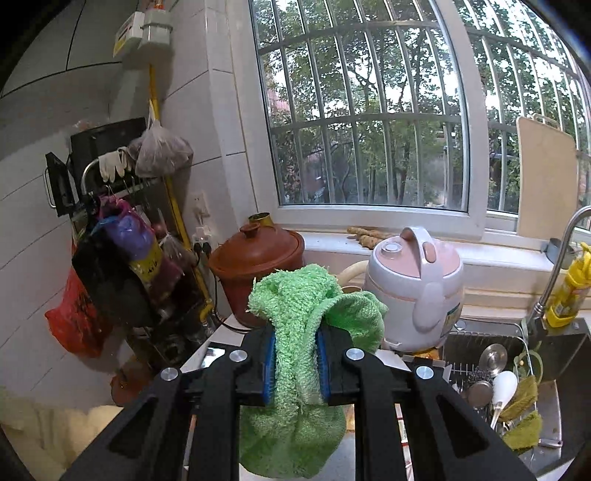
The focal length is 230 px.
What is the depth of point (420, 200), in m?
0.60
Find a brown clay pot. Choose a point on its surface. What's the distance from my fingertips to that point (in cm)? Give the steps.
Where the fingertips would meet: at (299, 319), depth ≈ 12.9 cm
Brown clay pot: at (255, 266), depth ≈ 45.7 cm
Ahead = object depth - fingertip depth = 45.7 - 12.9 = 32.8 cm
Right of the fingertips ≈ -8.7 cm
Down from the fingertips ≈ -1.6 cm
Total distance = sqrt(ahead^2 + right^2 + down^2) = sqrt(32.8^2 + (-8.7)^2 + (-1.6)^2) = 34.0 cm
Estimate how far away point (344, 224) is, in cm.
67.3
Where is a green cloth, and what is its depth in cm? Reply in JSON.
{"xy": [296, 407], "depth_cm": 8.0}
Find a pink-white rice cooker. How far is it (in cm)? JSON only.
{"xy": [417, 292], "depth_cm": 31.8}
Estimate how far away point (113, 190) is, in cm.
52.1
